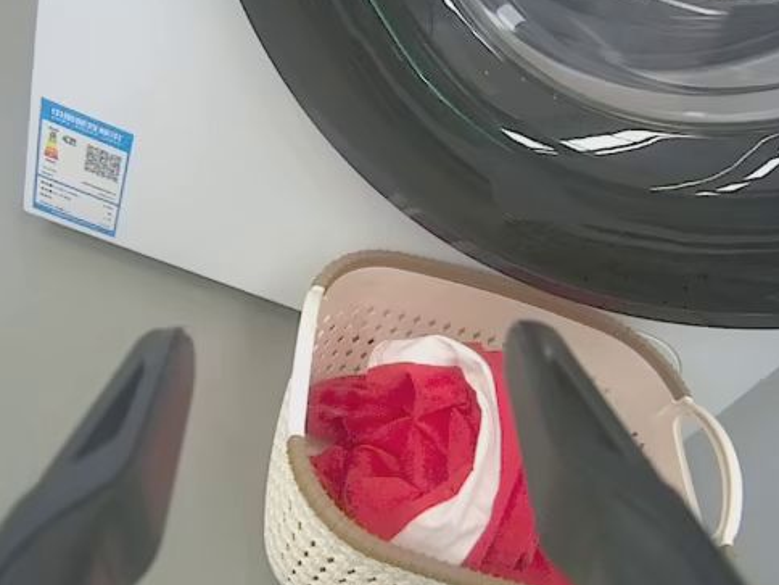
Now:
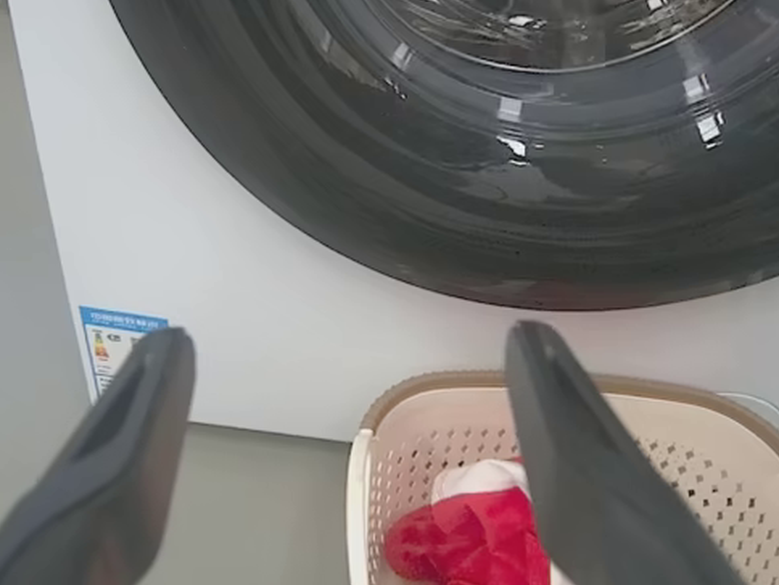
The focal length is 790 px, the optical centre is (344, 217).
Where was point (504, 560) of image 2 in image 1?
[426, 431]
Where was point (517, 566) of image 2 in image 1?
[438, 440]
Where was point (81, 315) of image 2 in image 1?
[40, 107]
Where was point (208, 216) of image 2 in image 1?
[210, 40]
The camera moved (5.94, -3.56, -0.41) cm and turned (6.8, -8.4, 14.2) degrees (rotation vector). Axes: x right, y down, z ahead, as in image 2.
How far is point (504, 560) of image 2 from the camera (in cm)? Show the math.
Match in image 1: (426, 431)
Lens distortion: small
With the camera's turn undone = (426, 431) rotated by (-6.8, 8.4, -14.2) degrees = (617, 499)
Disparity in x = 617 - 504 = 113 px
Pixels from centre = 617 - 344 = 273 px
Depth = (focal length * move right - pixels from centre * move ahead) / disparity = (790 * 5.94 - 273 * (-0.41)) / 113 = (4692.6 - (-111.93)) / 113 = 4804.53 / 113 = 42.5 cm
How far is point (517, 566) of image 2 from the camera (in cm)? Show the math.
Match in image 1: (438, 440)
Lens distortion: small
With the camera's turn undone = (438, 440) rotated by (-6.8, 8.4, -14.2) degrees = (633, 507)
Disparity in x = 633 - 517 = 116 px
Pixels from centre = 633 - 344 = 289 px
Depth = (focal length * move right - pixels from centre * move ahead) / disparity = (790 * 5.94 - 289 * (-0.41)) / 116 = (4692.6 - (-118.49)) / 116 = 4811.09 / 116 = 41.5 cm
